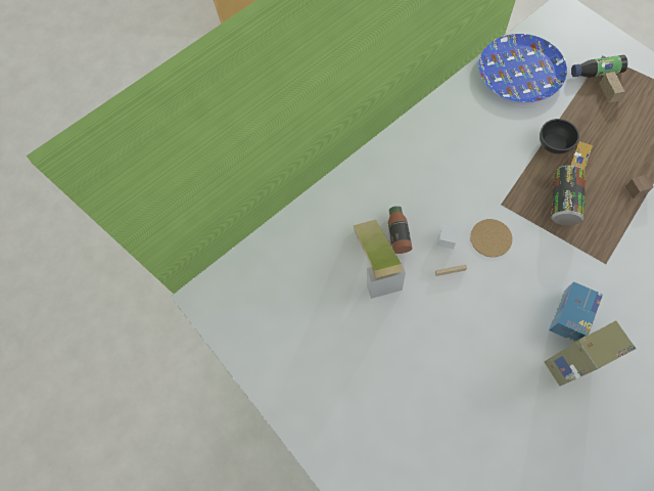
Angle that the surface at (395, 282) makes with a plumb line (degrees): 0
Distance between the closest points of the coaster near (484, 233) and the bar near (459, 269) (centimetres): 4.8
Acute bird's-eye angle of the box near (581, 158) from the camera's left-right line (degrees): 65
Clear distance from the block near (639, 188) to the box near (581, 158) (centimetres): 9.8
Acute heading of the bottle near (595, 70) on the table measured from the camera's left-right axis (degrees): 7
